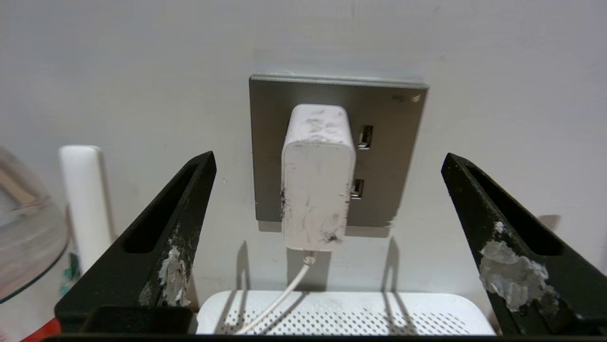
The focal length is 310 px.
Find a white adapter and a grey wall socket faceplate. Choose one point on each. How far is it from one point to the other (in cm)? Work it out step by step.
White adapter: pixel (319, 153), depth ≈ 12.7 cm
Grey wall socket faceplate: pixel (382, 103), depth ≈ 16.1 cm
Offset across the image ≈ 4.5 cm
Depth offset = 16.1 − 12.7 = 3.4 cm
Straight-line distance = √(offset across the image² + depth offset²) = √(4.5² + 3.4²) = 5.6 cm
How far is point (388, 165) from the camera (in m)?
0.180
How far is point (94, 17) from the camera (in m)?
0.150
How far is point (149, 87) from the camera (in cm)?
16.6
